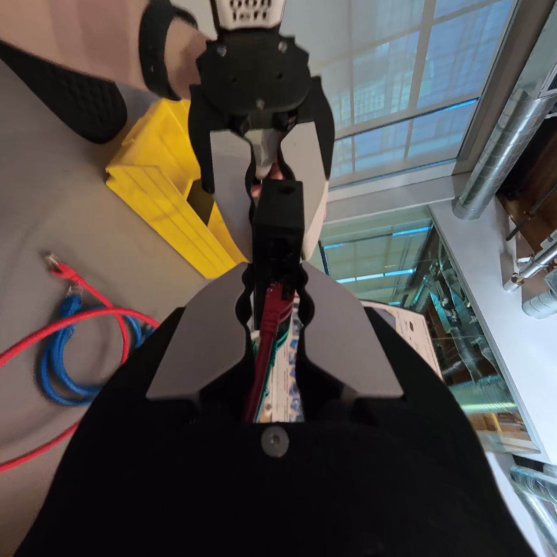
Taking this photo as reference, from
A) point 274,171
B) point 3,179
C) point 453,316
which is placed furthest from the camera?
point 453,316

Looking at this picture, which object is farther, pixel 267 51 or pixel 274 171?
pixel 274 171

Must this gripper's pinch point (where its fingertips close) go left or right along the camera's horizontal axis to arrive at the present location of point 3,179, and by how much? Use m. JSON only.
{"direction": "left", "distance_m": 0.266}

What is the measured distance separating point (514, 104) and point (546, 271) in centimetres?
168.3

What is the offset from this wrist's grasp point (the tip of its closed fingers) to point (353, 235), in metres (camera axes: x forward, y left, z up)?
(4.348, -1.443, 0.827)

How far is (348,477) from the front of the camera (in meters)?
0.045

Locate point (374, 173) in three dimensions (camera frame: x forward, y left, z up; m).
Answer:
(3.332, -1.363, 1.504)

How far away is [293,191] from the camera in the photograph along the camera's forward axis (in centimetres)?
12.8

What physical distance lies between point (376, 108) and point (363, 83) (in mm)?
319

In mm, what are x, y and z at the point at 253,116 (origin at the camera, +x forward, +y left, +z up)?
(158, 17, 110)

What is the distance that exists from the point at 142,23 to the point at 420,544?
12.94 inches

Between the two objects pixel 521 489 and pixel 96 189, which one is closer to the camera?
pixel 96 189

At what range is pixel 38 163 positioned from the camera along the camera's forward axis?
0.257m

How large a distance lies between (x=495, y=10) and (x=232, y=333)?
3.531 m

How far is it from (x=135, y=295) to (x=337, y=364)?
0.367 m

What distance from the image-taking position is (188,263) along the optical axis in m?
0.489

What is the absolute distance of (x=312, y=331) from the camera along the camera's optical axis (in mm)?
83

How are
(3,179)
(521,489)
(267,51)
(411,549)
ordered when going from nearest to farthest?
(411,549) < (267,51) < (3,179) < (521,489)

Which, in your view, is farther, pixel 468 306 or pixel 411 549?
pixel 468 306

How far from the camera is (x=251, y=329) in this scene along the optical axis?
0.676 m

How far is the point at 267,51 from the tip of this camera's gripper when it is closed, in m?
0.143

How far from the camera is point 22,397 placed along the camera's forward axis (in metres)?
0.218

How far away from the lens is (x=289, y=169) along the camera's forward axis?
6.20 inches

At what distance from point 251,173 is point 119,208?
0.289 m

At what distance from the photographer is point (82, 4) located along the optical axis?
0.604 feet

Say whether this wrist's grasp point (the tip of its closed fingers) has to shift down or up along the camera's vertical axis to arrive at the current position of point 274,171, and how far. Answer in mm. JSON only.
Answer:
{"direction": "up", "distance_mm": 87}

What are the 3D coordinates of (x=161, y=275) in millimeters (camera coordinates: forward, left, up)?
(410, 205, 5)
